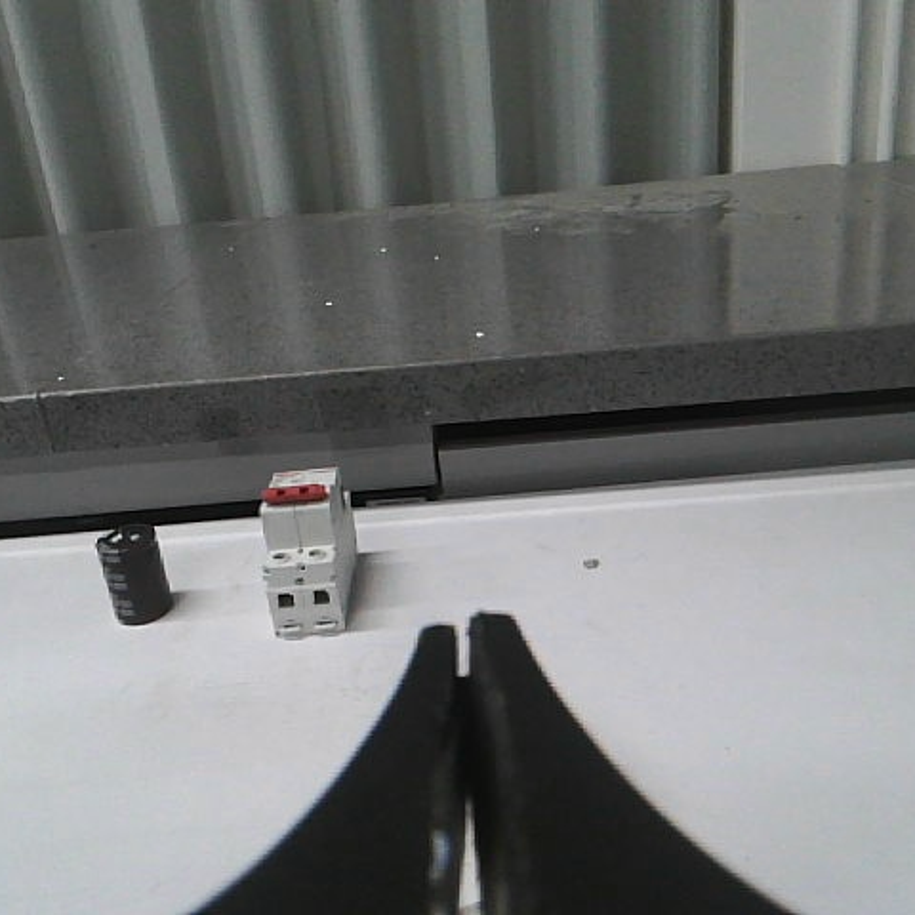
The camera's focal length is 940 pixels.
**How much distance separates the camera from the black cylinder, in centimetres?**
It's roughly 48.4 centimetres from the lens.

**How long is it, the black cylinder, in centimetres?**
Best guess, 5.2 centimetres.

